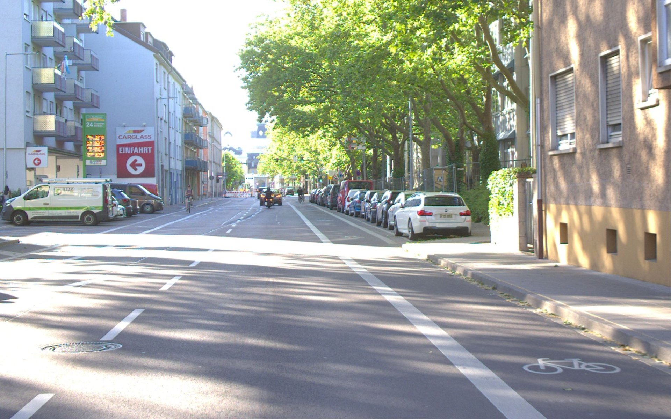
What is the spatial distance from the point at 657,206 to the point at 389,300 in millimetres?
4102

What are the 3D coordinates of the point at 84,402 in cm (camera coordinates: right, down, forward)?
(-174, 137, 838)

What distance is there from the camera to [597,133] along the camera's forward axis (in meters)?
19.8

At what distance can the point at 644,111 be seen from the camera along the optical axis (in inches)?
680

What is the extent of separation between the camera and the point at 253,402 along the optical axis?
27.4ft

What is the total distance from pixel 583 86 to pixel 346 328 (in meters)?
9.47

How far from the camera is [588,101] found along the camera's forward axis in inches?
799

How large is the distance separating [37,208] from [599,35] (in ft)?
128

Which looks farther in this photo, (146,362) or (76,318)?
(76,318)

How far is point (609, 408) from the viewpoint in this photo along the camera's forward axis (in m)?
8.07

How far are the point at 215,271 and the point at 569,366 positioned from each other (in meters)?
11.6

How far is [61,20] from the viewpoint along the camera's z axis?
7231 centimetres

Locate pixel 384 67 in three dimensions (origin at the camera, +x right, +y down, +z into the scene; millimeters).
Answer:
(2203, -5870, 51323)

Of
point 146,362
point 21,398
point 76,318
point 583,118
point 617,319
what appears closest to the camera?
point 21,398

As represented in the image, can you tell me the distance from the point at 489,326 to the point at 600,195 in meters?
7.69

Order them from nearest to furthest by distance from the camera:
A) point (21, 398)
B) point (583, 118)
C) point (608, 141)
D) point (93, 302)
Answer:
point (21, 398), point (93, 302), point (608, 141), point (583, 118)

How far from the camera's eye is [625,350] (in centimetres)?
1091

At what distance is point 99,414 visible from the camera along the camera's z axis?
7913mm

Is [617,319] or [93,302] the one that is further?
[93,302]

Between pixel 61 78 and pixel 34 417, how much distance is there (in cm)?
6679

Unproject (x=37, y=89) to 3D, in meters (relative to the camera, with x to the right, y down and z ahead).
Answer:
(-17.40, -6.77, 70.44)

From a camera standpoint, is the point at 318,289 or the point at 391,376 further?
the point at 318,289

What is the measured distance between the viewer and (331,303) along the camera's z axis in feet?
50.5
